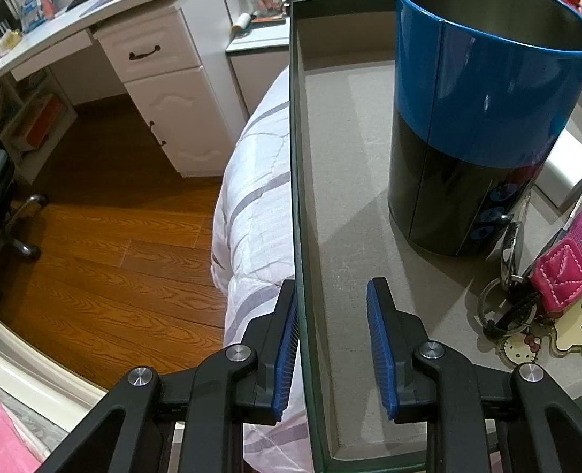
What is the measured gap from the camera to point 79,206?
129.2cm

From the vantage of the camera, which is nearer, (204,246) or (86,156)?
(204,246)

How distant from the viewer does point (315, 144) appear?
0.20 meters

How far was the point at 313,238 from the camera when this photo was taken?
0.16 metres

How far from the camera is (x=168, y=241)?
3.552ft

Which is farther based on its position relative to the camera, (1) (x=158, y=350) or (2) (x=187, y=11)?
(1) (x=158, y=350)

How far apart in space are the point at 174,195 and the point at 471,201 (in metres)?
1.20

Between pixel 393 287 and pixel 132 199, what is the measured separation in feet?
4.24

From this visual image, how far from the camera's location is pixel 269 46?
81.6 cm

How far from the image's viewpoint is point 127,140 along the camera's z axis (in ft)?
4.75

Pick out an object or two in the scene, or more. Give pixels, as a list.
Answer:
- tray (298, 173)

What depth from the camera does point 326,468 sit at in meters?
0.09

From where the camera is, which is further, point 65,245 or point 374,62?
point 65,245

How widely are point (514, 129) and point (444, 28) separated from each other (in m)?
0.03

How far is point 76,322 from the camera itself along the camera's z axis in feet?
3.27

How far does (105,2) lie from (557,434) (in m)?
1.06

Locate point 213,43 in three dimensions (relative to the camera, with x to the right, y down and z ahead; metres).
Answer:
(-0.231, -0.528, 0.790)

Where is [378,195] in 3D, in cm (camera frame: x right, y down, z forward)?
(4.6, -2.2, 16.8)
